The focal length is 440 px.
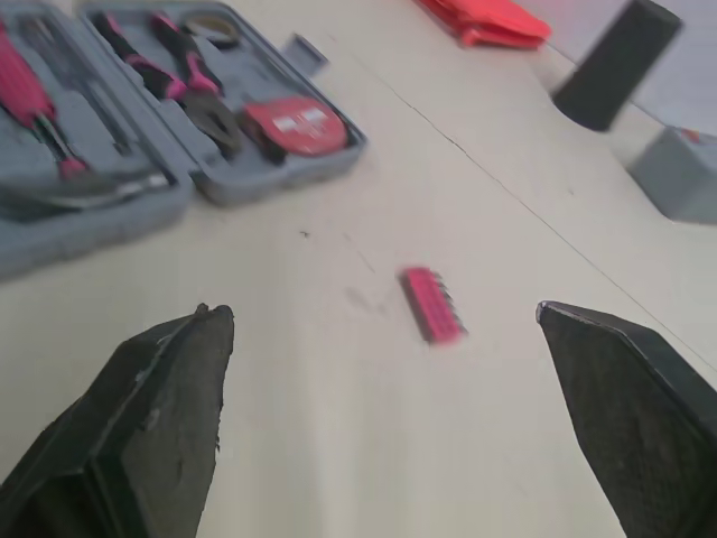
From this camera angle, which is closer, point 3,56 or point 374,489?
point 374,489

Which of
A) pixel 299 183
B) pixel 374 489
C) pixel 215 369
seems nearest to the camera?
pixel 215 369

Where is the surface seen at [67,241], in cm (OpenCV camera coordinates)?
(-13.0, -1.2, 19.1)

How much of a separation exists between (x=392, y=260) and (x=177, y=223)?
0.123 metres

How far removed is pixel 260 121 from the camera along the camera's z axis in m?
0.275

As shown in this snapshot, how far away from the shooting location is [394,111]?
1.252 ft

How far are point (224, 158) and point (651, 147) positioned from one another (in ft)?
1.389

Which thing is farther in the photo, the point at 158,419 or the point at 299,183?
the point at 299,183

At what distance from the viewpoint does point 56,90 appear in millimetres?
251

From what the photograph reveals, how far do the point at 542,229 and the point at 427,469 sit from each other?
220 mm

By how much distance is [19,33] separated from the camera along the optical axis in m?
0.272

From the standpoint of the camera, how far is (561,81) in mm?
570

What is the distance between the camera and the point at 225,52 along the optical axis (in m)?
0.338

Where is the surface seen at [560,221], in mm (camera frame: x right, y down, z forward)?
(161, -38, 355)

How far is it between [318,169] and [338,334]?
0.110m

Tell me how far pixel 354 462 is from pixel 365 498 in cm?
1.4

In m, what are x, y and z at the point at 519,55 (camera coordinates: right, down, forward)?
(0.209, -0.283, 0.580)

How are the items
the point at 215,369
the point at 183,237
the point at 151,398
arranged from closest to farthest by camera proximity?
the point at 151,398
the point at 215,369
the point at 183,237

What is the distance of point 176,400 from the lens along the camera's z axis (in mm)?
68

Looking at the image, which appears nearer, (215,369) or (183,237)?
(215,369)

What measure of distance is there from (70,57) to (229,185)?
14.1 centimetres

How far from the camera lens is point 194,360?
0.077 meters

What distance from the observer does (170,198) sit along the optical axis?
0.707ft
